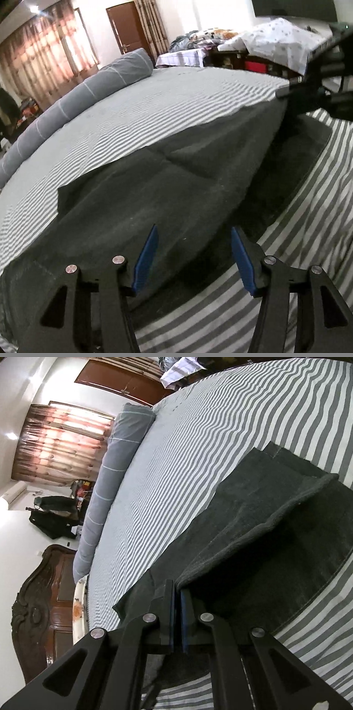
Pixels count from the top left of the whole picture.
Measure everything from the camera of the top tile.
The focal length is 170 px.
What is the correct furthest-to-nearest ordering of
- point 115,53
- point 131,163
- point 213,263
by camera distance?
1. point 115,53
2. point 131,163
3. point 213,263

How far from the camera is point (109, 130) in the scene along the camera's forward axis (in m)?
0.419

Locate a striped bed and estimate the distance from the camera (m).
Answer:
[182,102], 0.410 m

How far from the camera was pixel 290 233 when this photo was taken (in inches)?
4.97

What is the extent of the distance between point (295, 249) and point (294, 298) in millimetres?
48

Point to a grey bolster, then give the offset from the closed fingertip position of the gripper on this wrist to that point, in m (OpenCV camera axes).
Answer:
(84, 89), offset (-0.560, -0.543, 0.636)

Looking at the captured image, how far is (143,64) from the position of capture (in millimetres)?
853

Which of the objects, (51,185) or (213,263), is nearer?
(213,263)

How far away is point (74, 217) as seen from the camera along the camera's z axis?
209mm

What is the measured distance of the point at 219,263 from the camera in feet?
0.429

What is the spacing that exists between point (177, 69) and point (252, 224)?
1.021 metres

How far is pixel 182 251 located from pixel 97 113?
68.3 cm

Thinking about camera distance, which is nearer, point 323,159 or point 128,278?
point 128,278

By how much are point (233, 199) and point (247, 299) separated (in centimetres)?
10.2

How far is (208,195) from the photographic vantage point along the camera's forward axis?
0.180 meters

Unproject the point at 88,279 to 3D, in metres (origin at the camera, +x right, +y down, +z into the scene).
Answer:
(-0.046, 0.051, 0.064)

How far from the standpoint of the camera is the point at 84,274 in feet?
0.219

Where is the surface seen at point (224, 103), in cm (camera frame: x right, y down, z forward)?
(10.8, -17.2, 35.1)

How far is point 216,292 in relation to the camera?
0.114 metres
